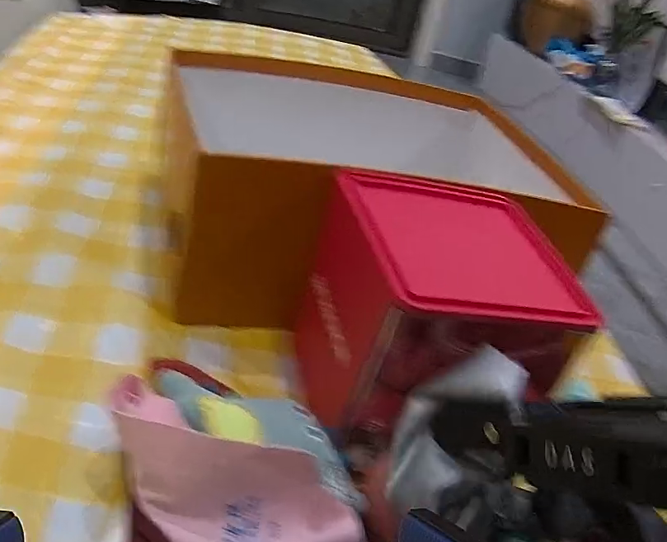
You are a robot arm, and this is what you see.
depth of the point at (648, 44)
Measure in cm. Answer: I'd estimate 200 centimetres.
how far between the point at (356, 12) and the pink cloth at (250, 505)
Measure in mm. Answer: Around 2976 millimetres, point to point.
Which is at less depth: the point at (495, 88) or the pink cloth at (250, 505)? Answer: The pink cloth at (250, 505) sits closer.
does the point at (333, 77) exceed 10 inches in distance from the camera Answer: Yes
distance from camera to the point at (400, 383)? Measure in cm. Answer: The depth is 27 centimetres.
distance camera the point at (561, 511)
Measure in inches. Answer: The camera is 10 inches from the point at (561, 511).
